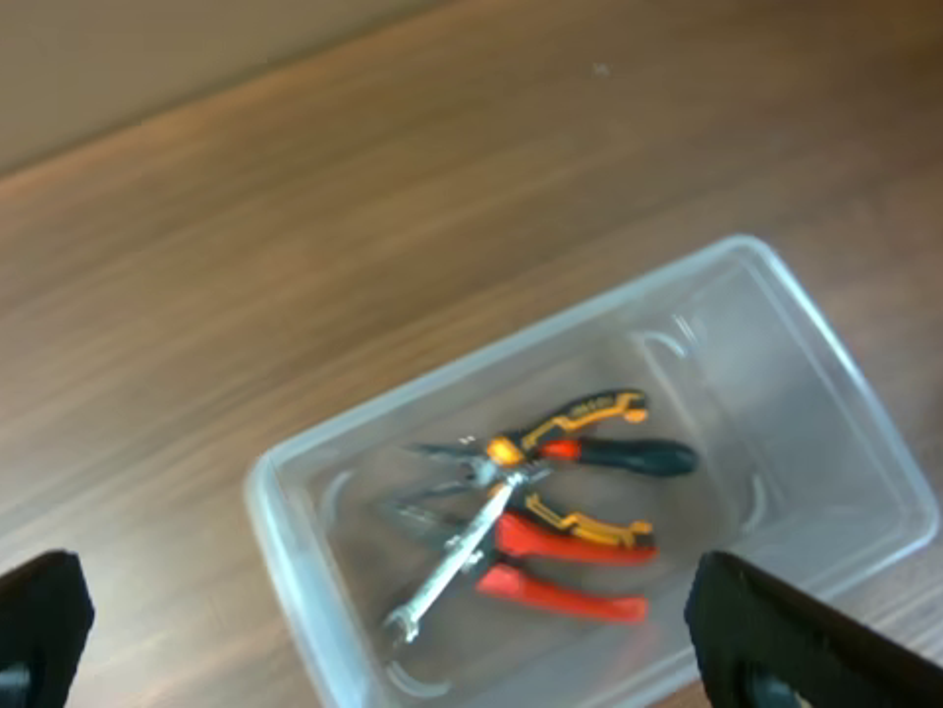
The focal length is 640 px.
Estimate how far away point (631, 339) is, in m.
0.44
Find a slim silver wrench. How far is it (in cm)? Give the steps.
Location: (407, 612)
Edge pixels: (399, 629), (527, 478)
Apparent span = √((527 - 399)² + (629 - 478)²) = 198 px
Real span ≈ 12.2 cm
Depth = focal length × real span / apparent span = 640 × 12.2 / 198 = 39.4 cm
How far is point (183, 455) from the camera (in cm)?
42.0
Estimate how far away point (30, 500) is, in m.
0.41
